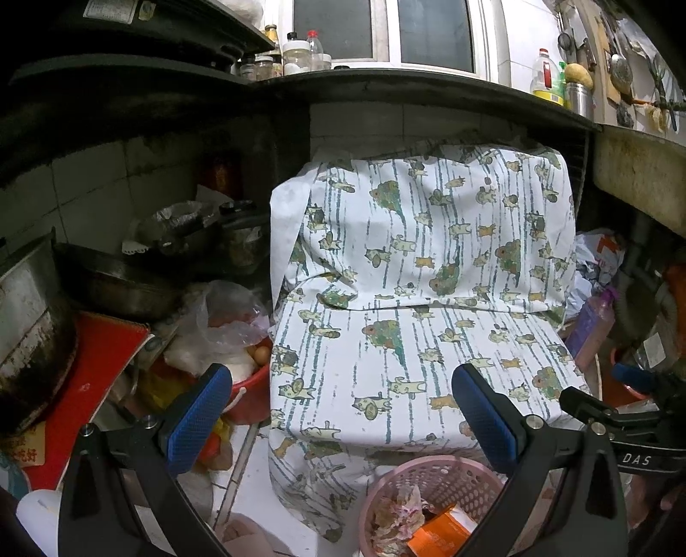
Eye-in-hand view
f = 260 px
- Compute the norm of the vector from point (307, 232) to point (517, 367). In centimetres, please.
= 46.1
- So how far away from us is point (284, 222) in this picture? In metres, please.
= 0.483
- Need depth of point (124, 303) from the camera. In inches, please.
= 12.8
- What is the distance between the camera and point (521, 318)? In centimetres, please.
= 46.7
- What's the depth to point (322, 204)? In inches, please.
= 19.9
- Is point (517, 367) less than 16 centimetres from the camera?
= no
